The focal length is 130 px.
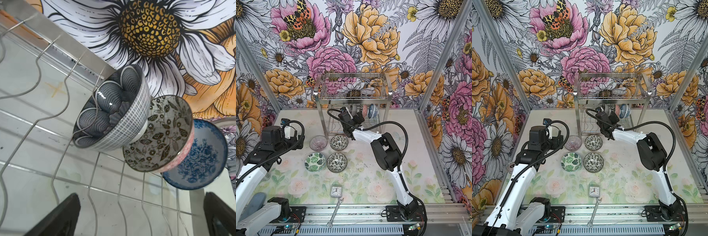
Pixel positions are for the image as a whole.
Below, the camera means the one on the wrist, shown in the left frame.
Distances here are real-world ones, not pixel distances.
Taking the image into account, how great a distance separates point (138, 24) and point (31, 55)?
0.176 metres

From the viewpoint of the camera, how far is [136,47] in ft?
0.813

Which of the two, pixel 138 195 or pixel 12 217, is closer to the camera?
pixel 12 217

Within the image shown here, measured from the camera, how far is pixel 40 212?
0.524ft

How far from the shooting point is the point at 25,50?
0.792 ft

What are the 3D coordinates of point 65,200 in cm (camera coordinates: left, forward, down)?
(3.1, 8.5, 4.7)

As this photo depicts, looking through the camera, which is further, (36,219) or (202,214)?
(202,214)

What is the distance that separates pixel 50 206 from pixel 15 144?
8.0cm

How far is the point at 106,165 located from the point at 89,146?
96mm

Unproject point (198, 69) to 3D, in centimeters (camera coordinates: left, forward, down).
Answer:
(-16.2, 24.3, -9.0)

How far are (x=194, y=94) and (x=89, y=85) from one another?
0.230 meters

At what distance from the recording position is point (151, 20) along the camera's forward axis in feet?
0.692

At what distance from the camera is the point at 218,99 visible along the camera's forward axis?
0.278 m

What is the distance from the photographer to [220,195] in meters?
0.331

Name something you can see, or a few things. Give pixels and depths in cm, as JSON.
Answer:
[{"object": "grey scalloped ceramic bowl", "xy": [112, 114], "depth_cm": 21.7}]

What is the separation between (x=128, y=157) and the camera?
0.198 m

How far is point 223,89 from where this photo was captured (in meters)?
0.257
